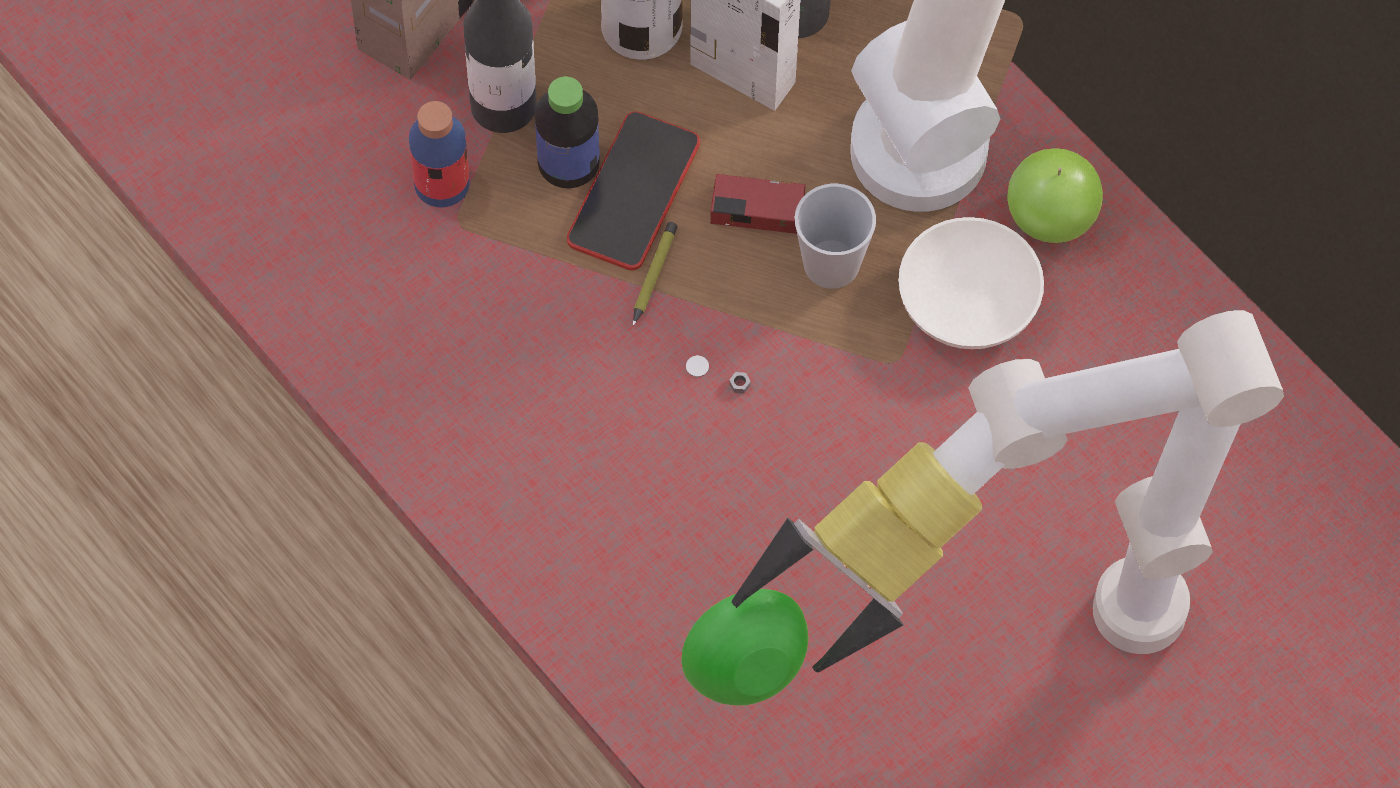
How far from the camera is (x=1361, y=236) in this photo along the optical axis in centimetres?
387.0

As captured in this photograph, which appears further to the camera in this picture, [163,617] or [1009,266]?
[163,617]

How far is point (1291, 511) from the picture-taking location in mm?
3324

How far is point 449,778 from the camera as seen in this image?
13.800ft

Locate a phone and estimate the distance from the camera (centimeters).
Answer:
(633, 190), 344.7 centimeters

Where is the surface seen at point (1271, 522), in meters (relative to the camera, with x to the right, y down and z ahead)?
(0.490, 0.110, 3.320)

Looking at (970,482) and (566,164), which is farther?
(566,164)

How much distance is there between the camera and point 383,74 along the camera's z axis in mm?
3507

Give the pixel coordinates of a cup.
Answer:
(834, 233)

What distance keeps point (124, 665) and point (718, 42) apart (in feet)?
3.96

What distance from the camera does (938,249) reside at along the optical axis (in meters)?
3.42

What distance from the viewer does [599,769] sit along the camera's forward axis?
4.21m

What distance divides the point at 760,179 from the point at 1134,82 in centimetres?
77.1

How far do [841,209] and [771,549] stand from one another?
17.98 inches

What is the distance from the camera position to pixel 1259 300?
4.15 metres

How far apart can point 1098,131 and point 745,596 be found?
4.340 feet

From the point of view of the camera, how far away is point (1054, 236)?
11.136 feet

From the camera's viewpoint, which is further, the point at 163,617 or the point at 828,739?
the point at 163,617

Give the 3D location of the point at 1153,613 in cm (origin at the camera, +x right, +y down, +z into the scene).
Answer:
(37.8, 18.3, 322.6)
